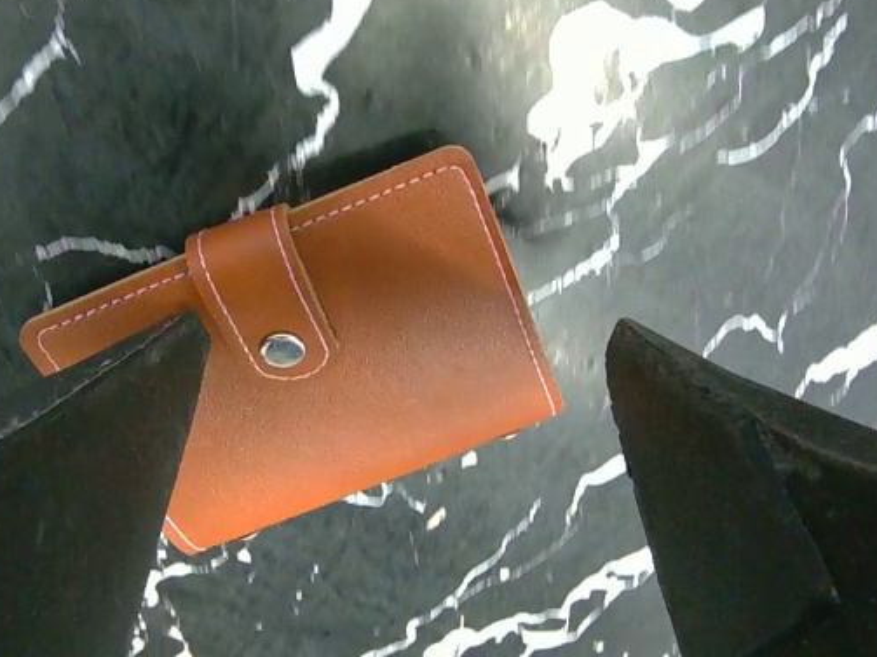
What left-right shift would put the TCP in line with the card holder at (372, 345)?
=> Left by 0.006 m
